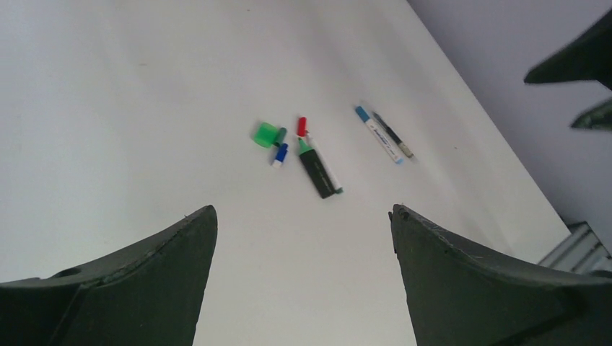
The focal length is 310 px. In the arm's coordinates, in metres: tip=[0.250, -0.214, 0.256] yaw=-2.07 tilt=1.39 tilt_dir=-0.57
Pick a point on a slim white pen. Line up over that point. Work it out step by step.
Slim white pen: at (377, 131)
Spot straight below the gripper: (229, 285)
Error right in the image ≈ 0.218 m
Error up in the image ≈ 0.261 m
Image right, in the arm's axes = (cos(yaw), sin(yaw)) = (cos(-2.07), sin(-2.07)) = (-0.479, -0.878)
Image up, in the arm's axes = (-sin(yaw), cos(yaw)) = (0.878, -0.479)
Move = error right * image right + error up * image up = 0.218 * (-0.479, -0.878) + 0.261 * (0.878, -0.479) = (0.125, -0.316) m
Goal = tip + move = (0.250, -0.214) + (0.125, -0.316) = (0.375, -0.530) m
Distance to move = sqrt(0.125^2 + (-0.316)^2) = 0.340 m
Already lined up (within 0.02 m)? 0.340 >= 0.02, so no
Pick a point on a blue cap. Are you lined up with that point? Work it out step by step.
Blue cap: at (362, 113)
Spot straight below the gripper: (229, 285)
Error right in the image ≈ 0.191 m
Error up in the image ≈ 0.292 m
Image right, in the arm's axes = (cos(yaw), sin(yaw)) = (cos(-2.07), sin(-2.07)) = (-0.479, -0.878)
Image up, in the arm's axes = (-sin(yaw), cos(yaw)) = (0.878, -0.479)
Move = error right * image right + error up * image up = 0.191 * (-0.479, -0.878) + 0.292 * (0.878, -0.479) = (0.165, -0.308) m
Goal = tip + move = (0.250, -0.214) + (0.165, -0.308) = (0.415, -0.522) m
Distance to move = sqrt(0.165^2 + (-0.308)^2) = 0.349 m
Lined up (within 0.02 m)? 0.349 >= 0.02, so no
